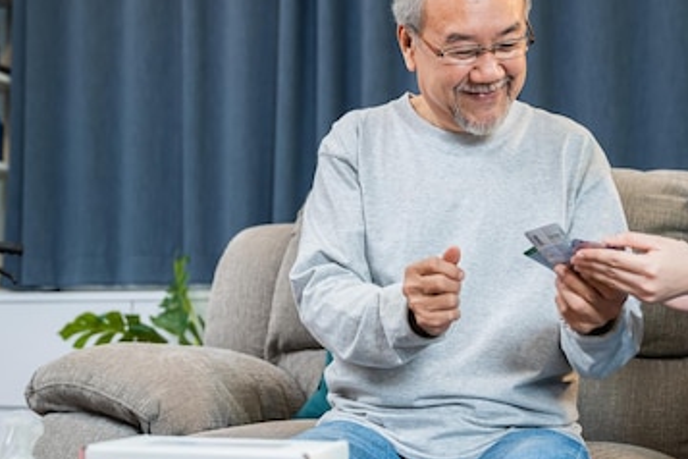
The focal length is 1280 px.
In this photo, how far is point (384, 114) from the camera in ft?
6.34

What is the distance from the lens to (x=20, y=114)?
4328 mm

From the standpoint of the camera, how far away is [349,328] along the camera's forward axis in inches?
66.9

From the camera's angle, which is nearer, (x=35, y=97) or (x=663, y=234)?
(x=663, y=234)

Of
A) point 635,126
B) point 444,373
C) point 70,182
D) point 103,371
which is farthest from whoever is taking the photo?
point 70,182

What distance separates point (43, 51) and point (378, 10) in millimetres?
1248

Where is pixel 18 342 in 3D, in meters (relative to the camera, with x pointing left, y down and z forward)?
(1.03, 0.36, 4.05)

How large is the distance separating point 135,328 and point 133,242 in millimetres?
716

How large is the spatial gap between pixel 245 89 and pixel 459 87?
2.15m

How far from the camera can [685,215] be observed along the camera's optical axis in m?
2.33

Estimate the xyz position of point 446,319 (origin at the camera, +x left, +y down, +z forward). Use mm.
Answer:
(-127, 112, 1585)

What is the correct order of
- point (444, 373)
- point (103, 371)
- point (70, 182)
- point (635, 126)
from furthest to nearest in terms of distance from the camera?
point (70, 182)
point (635, 126)
point (103, 371)
point (444, 373)

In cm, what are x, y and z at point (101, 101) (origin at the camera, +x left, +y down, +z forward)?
(79, -42, 420)

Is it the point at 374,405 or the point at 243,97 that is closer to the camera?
the point at 374,405

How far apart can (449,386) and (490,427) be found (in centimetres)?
8

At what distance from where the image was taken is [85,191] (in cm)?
417

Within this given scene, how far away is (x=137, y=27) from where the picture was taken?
415cm

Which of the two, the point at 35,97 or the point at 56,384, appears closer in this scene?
the point at 56,384

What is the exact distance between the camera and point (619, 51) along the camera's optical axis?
11.2 ft

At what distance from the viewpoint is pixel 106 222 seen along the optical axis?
4.15 meters

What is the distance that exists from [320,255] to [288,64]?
81.6 inches

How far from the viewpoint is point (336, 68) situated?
3764 mm

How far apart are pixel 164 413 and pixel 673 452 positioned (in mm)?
888
